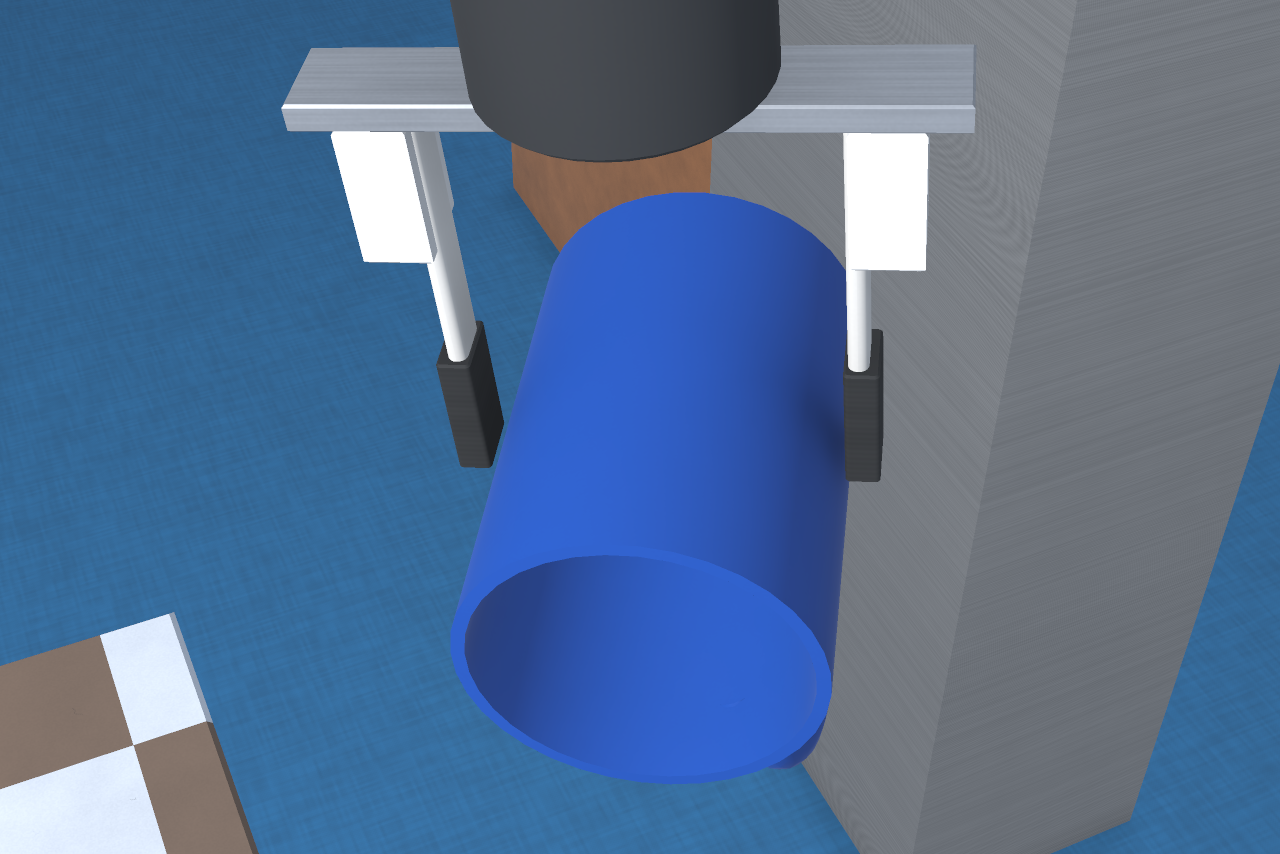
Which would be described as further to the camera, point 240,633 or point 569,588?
point 240,633

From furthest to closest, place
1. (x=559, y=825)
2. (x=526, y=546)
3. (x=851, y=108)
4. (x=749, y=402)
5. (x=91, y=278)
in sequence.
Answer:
1. (x=91, y=278)
2. (x=559, y=825)
3. (x=749, y=402)
4. (x=526, y=546)
5. (x=851, y=108)

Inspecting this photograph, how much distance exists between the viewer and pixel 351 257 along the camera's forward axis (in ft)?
6.774

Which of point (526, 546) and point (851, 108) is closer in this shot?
point (851, 108)

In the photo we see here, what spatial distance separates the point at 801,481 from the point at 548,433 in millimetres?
53

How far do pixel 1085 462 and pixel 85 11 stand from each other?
1.833 meters

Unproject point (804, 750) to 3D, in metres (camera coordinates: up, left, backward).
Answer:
(-0.075, -0.038, -0.408)

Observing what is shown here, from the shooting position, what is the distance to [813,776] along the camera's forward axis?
4.944ft

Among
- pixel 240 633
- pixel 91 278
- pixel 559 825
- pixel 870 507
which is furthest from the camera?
pixel 91 278

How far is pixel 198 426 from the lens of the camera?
6.052 feet

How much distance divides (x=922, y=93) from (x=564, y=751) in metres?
0.163

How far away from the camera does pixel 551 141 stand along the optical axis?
30.3cm

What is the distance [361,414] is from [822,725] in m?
1.481

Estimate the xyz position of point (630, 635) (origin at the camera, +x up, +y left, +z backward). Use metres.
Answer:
(-0.049, 0.002, -0.412)

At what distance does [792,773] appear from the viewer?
1.521 metres

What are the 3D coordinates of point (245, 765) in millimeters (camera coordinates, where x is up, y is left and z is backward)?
(-292, 340, -1523)

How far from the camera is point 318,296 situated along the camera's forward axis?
2009mm

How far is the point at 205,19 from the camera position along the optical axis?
97.37 inches

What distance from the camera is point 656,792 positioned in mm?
1505

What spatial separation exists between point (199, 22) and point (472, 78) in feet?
7.519

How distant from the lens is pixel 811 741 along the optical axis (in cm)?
41.3
